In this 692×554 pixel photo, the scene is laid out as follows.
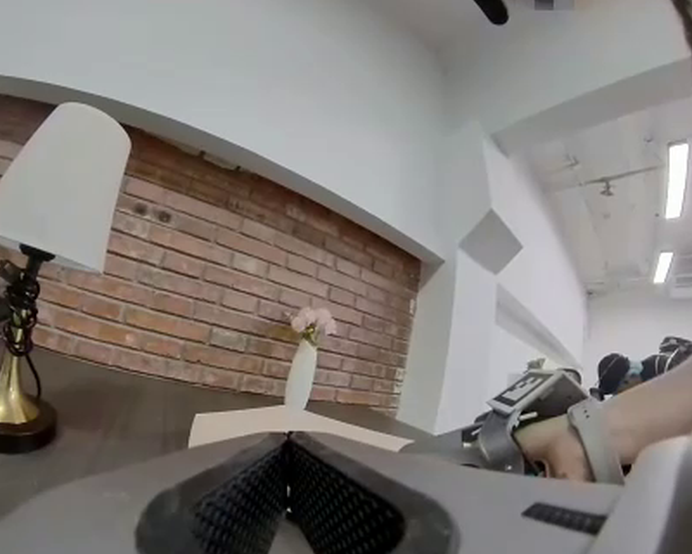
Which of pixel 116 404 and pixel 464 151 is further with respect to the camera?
pixel 464 151

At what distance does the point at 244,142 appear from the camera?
0.682 m

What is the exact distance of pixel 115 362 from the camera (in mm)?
491

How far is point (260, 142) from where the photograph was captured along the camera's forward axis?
71.2 cm

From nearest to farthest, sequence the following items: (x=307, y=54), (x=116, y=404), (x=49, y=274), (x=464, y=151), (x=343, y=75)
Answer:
(x=116, y=404)
(x=49, y=274)
(x=307, y=54)
(x=343, y=75)
(x=464, y=151)

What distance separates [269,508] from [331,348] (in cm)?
86.3

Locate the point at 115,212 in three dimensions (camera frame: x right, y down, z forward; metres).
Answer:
(-0.626, -0.198, 0.541)

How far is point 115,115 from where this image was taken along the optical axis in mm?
504

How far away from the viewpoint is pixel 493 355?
171.5cm

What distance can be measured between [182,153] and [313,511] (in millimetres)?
920

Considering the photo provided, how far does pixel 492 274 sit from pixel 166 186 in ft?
4.939

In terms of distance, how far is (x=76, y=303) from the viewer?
450mm

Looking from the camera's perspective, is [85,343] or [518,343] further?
[518,343]

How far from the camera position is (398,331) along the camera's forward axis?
3.797ft

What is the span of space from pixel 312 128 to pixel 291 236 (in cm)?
38.3

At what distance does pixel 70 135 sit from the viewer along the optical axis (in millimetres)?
164

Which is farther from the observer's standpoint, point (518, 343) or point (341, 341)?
point (518, 343)

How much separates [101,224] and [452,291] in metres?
1.175

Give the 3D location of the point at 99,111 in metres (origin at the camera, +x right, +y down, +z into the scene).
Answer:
(-0.261, -0.198, 0.186)

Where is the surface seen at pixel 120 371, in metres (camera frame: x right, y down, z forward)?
(-0.576, 0.244, 0.490)

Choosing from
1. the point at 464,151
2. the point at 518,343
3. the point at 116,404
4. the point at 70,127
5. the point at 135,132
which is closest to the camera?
the point at 70,127

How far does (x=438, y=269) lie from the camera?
1213mm

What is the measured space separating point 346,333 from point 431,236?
0.574 meters
